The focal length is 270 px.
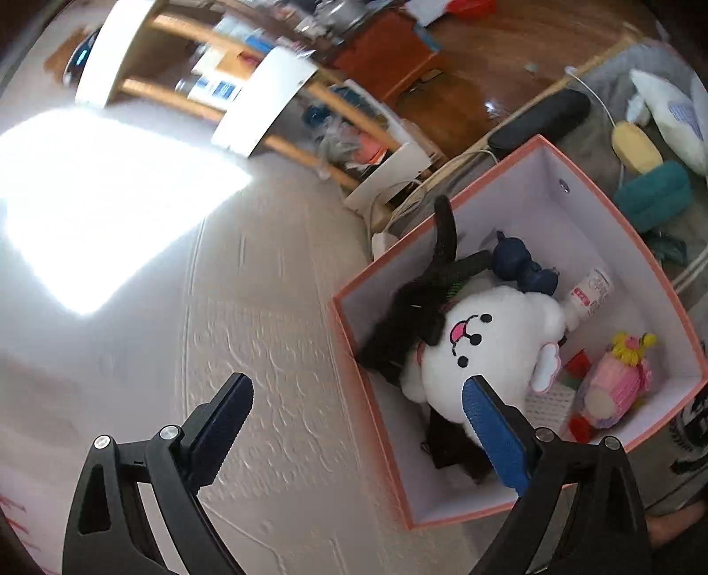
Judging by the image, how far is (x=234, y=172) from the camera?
1.090 feet

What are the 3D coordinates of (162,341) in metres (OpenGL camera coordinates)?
(-0.152, -0.034, -0.181)

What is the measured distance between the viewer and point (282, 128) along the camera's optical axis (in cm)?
42.4

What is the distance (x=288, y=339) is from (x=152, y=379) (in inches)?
5.56

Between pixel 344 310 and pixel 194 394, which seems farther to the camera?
pixel 344 310

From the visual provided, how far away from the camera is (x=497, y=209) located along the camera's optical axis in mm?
251

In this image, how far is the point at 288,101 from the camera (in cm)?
28.6

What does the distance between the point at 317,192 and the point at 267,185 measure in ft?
0.35

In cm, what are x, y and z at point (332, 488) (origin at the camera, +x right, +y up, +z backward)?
(-1.8, -17.3, -20.9)

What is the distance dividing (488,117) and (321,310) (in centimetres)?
96.3

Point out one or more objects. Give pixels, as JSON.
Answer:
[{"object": "pink doll", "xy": [620, 381]}, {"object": "white plush", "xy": [491, 345]}, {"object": "long black case", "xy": [544, 120]}, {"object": "teal case", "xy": [655, 195]}, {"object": "small white bottle", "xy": [591, 292]}, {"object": "pink box", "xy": [589, 177]}]

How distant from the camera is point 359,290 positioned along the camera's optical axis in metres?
0.31

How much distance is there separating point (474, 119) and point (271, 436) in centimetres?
111.7

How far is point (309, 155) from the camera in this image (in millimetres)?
401

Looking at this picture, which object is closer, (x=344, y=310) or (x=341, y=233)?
(x=344, y=310)

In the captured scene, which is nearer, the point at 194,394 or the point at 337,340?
the point at 194,394

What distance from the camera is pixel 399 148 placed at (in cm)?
40.9

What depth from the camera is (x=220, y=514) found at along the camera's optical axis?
137 millimetres
